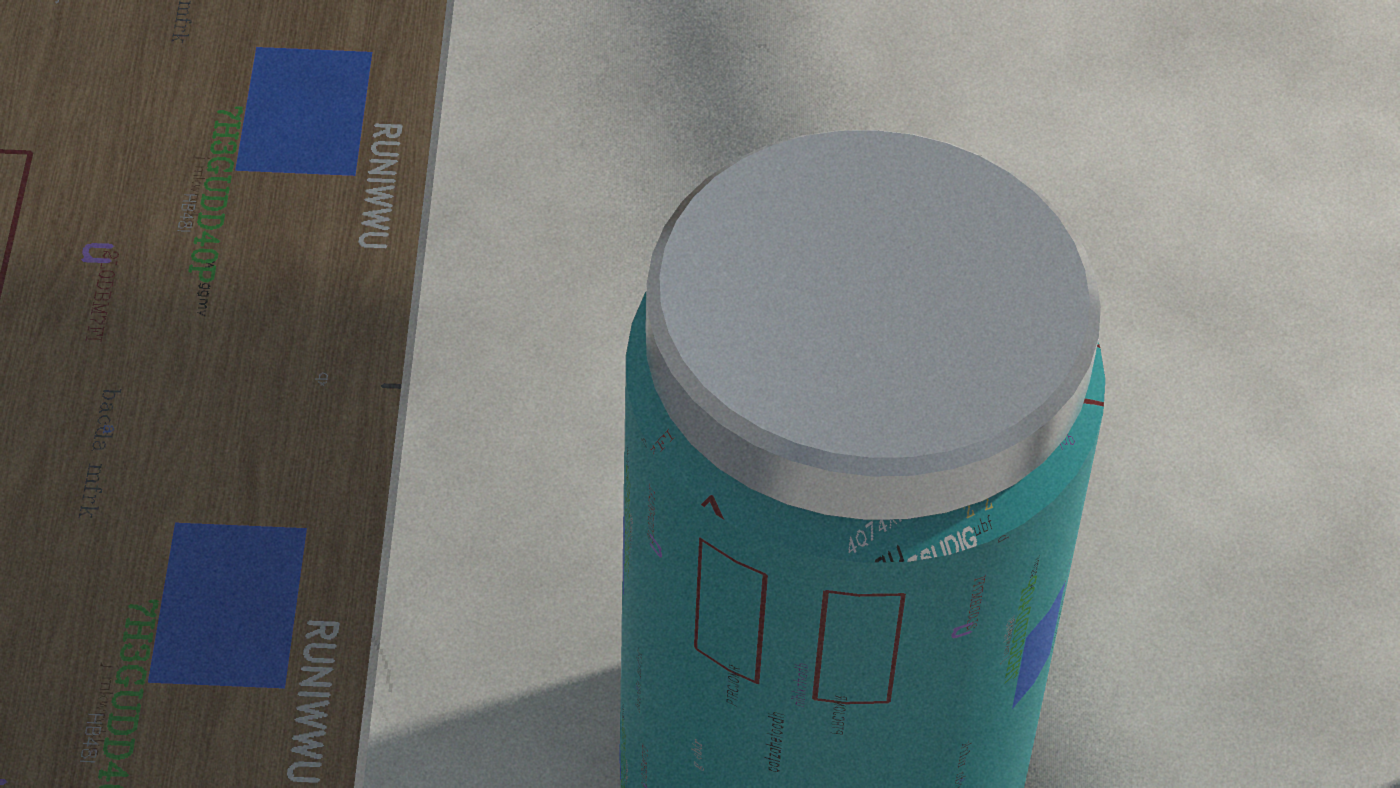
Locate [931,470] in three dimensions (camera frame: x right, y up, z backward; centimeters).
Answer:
(3.5, -1.2, -46.6)

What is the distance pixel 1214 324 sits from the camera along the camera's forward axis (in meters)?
0.678

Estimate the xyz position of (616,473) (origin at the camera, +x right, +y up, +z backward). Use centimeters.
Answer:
(-1.8, -1.7, -64.8)

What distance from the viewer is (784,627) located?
1.624 feet

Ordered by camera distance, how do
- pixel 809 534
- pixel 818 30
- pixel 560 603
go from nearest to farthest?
pixel 809 534 → pixel 560 603 → pixel 818 30

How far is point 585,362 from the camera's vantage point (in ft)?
2.187

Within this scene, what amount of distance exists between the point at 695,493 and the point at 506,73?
256 mm

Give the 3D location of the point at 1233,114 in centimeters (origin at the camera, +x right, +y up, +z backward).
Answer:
(12.4, 6.5, -71.8)

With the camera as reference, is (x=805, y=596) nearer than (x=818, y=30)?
Yes

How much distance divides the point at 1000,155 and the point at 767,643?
23.6cm

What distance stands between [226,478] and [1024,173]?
0.861m

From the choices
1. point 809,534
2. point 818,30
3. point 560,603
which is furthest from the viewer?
point 818,30

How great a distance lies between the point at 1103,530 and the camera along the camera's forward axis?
2.108ft

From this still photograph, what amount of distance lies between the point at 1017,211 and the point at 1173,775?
15.6cm

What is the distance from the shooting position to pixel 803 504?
1.554 ft

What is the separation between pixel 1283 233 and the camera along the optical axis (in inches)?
27.38

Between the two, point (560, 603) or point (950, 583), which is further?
point (560, 603)

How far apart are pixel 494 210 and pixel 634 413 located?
0.207 m

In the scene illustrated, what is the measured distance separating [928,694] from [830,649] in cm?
2.3

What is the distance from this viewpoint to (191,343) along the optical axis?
1557 millimetres

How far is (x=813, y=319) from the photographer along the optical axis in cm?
48.1

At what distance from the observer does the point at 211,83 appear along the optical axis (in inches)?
65.74
